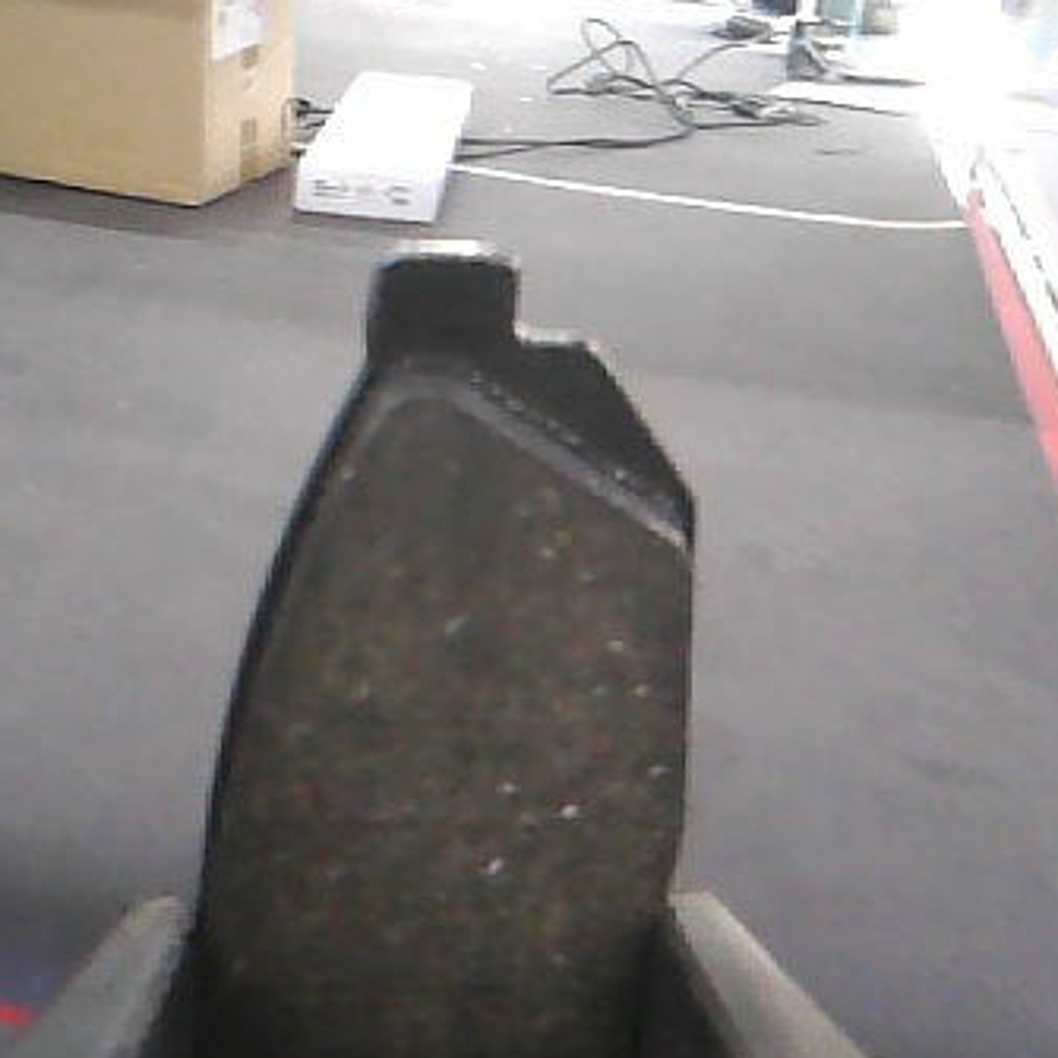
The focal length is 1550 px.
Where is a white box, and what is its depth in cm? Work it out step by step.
Position in the image: (380, 153)
Edge pixels: (316, 138), (451, 152)
Size in the image = √((451 - 316)² + (152 - 138)²) = 136 px
Real size ≈ 14.1 cm
Distance from the camera = focal length · real size / size in the image = 1550 · 14.1 / 136 = 160.7 cm
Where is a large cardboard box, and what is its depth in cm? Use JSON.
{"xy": [64, 48], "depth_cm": 148.5}
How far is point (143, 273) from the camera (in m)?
1.30
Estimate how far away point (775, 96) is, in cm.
243.5
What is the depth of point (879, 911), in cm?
61.1
